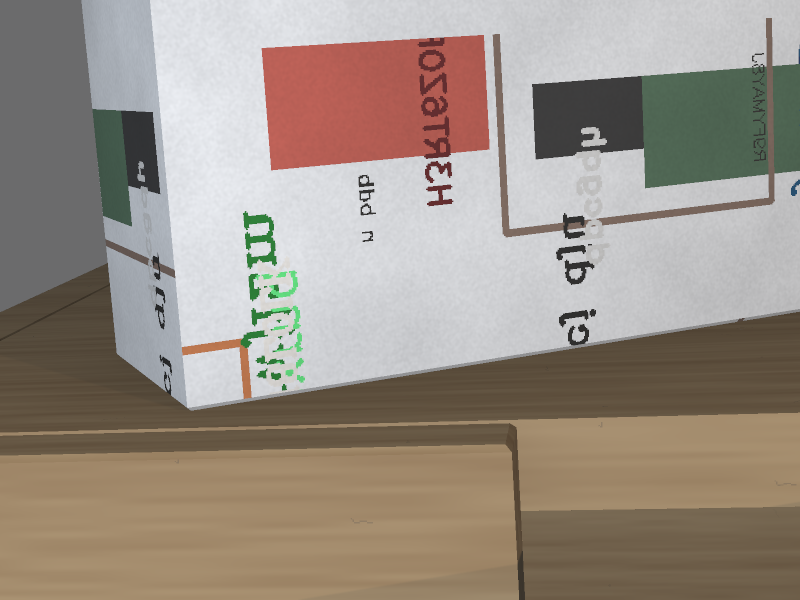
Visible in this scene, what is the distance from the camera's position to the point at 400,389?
251 mm

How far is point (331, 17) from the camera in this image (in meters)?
0.24

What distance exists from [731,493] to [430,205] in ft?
0.25

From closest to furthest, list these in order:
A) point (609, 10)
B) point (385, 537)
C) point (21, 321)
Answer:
point (385, 537)
point (609, 10)
point (21, 321)

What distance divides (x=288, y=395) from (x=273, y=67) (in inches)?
2.31

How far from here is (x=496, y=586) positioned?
0.706 feet

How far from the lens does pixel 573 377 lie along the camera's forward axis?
25.2 cm

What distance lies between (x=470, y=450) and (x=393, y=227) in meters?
0.06

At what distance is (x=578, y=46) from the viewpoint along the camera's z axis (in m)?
0.27

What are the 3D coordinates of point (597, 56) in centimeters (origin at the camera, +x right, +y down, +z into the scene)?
(3.8, -4.7, 26.7)

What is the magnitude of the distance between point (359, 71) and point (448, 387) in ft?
0.19

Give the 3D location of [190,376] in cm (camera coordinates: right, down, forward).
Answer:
(-3.7, 1.3, 24.3)

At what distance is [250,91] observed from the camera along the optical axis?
24.0 cm

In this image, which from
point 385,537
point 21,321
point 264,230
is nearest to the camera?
point 385,537

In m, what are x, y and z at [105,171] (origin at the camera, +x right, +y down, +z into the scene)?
(-0.060, -0.026, 0.281)

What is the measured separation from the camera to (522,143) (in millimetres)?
263

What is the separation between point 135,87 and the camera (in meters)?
0.25

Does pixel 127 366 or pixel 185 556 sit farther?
pixel 127 366

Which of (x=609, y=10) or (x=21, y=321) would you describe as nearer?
(x=609, y=10)

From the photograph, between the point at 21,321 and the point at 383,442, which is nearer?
the point at 383,442

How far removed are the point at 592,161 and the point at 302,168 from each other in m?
0.06

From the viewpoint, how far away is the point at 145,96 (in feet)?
0.80
